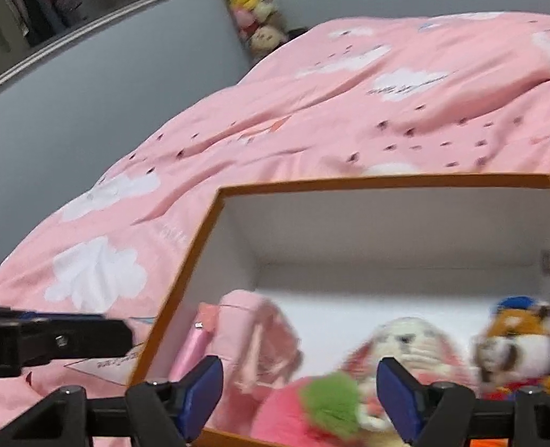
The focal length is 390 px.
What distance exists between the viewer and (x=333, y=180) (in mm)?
333

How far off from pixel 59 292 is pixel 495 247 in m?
0.439

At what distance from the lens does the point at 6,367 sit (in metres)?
0.111

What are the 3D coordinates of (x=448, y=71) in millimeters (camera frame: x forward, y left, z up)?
(624, -298, 277)

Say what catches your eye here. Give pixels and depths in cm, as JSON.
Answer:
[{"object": "brown raccoon plush", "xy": [518, 348], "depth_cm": 22.4}, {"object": "pink pouch", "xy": [255, 332], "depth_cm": 29.3}, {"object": "pink cloud-print duvet", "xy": [468, 88], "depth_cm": 54.6}, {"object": "pink strawberry plush", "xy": [292, 417], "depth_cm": 24.0}, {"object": "white bunny plush", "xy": [407, 346], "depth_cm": 26.0}]

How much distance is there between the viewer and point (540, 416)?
6.8 cm

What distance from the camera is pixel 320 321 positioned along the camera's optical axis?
1.204 feet

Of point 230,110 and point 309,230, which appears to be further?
point 230,110

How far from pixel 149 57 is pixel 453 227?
175.8 centimetres

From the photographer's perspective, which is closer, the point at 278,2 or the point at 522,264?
the point at 522,264

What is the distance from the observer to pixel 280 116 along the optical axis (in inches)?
28.61

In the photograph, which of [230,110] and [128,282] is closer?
[128,282]

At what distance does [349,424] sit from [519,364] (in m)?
0.124

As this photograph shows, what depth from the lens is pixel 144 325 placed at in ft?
1.157

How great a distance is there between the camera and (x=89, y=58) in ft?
4.747

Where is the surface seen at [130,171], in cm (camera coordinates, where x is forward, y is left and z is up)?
(72.1, 27.3, 10.3)

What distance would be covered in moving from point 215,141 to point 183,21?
1489mm

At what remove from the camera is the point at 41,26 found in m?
1.824
